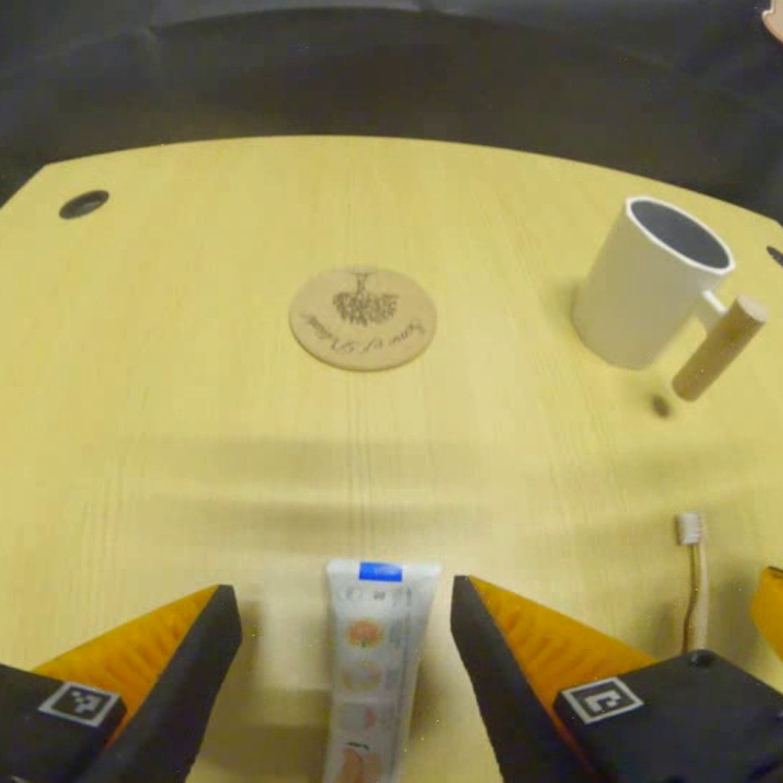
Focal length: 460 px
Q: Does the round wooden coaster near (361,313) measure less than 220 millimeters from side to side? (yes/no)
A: yes
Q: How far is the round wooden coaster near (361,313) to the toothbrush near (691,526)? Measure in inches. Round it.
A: 10
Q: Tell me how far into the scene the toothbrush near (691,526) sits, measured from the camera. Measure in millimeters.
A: 185
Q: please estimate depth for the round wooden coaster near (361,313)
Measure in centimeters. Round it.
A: 29
